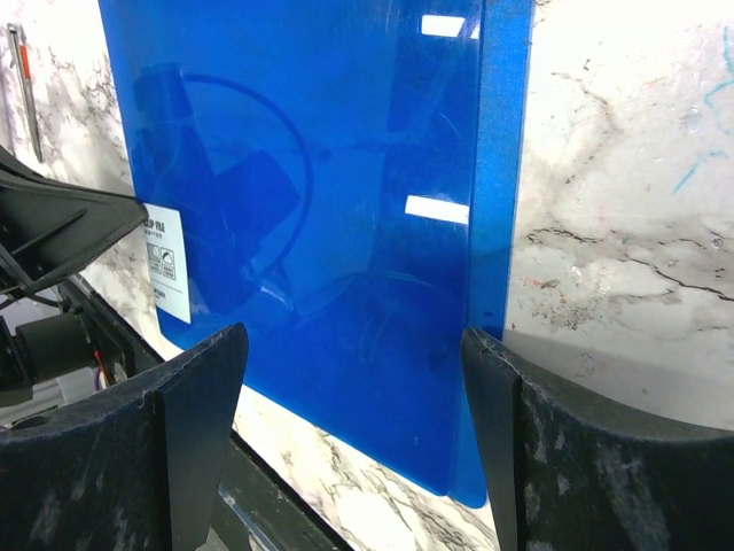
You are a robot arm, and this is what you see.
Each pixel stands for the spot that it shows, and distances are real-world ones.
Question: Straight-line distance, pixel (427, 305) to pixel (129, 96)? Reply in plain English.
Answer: It's about 9.6 inches.

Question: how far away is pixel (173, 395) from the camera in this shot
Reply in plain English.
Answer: Roughly 3.7 inches from the viewpoint.

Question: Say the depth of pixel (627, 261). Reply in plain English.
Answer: The depth is 4.5 inches.

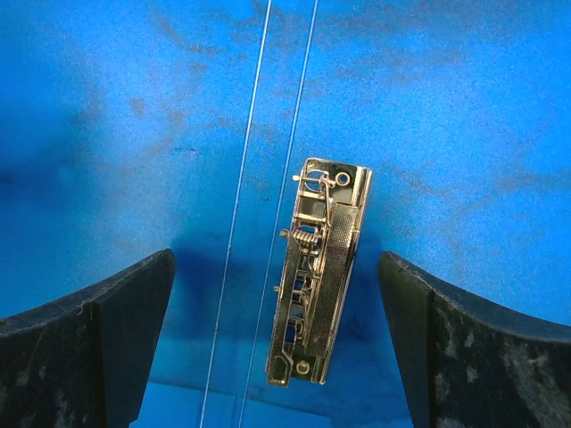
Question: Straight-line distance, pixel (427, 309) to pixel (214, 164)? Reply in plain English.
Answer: It's about 3.8 inches.

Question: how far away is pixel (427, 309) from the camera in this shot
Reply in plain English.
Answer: Roughly 3.8 inches from the viewpoint.

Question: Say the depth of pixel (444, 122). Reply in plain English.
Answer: The depth is 5.4 inches.

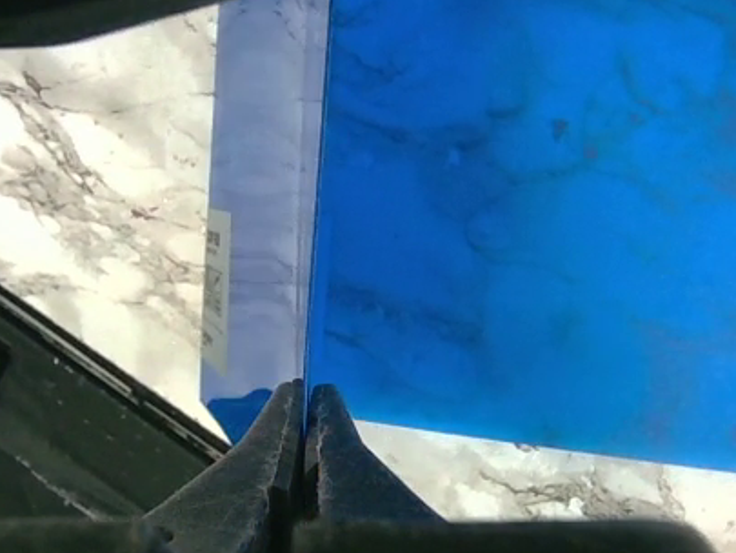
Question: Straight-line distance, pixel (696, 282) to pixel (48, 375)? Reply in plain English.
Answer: It's about 12.6 inches.

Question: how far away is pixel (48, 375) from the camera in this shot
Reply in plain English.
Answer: Roughly 14.5 inches from the viewpoint.

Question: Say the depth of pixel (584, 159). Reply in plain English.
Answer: The depth is 12.2 inches.

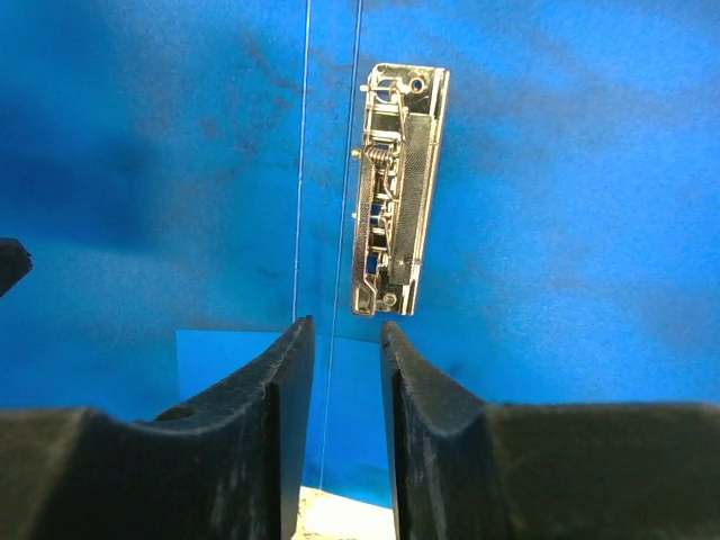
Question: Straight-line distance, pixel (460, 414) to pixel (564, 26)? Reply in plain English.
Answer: It's about 6.1 inches.

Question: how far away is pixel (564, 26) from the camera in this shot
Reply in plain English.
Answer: Roughly 6.3 inches from the viewpoint.

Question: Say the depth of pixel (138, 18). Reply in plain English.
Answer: The depth is 6.4 inches.

